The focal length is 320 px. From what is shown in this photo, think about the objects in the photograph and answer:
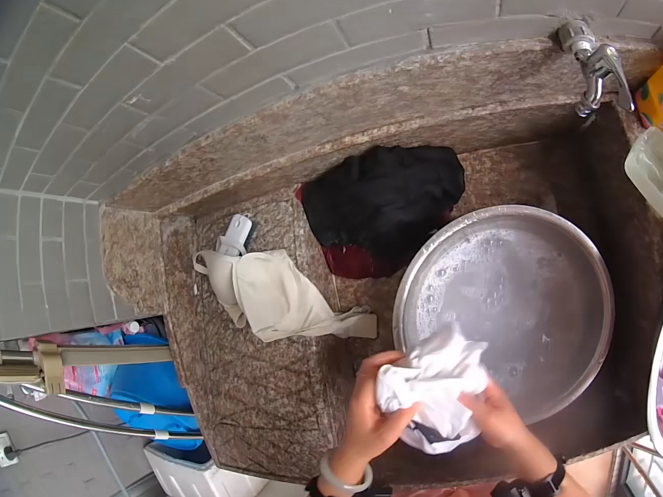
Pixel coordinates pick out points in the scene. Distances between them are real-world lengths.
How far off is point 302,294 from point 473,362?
0.320 m

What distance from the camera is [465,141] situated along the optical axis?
501 millimetres

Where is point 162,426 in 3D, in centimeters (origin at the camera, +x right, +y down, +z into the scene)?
(-45.8, 44.7, 63.5)

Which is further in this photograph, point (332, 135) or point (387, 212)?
point (387, 212)

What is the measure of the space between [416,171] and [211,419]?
25.51 inches

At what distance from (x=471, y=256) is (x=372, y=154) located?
245 mm

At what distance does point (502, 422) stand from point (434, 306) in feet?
0.882

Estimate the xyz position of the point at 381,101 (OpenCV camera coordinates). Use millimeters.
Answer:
(55, -180, 351)

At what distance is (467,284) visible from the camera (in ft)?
1.701

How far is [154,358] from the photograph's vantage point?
1.999 feet

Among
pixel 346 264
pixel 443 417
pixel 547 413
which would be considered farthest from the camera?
pixel 346 264

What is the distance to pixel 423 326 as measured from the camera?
54.3 cm

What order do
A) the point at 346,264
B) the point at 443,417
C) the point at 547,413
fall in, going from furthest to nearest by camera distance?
the point at 346,264 > the point at 547,413 > the point at 443,417

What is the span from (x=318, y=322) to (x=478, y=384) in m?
0.297

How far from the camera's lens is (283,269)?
564 mm

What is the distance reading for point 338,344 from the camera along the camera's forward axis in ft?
1.980

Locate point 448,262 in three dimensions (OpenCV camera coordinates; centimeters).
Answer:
(20.5, 2.5, 52.9)

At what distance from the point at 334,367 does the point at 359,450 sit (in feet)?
0.897

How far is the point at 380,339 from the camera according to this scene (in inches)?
24.55

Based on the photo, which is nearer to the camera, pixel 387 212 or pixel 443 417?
pixel 443 417

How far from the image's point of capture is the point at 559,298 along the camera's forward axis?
0.443 meters

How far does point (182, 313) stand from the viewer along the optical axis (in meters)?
0.616
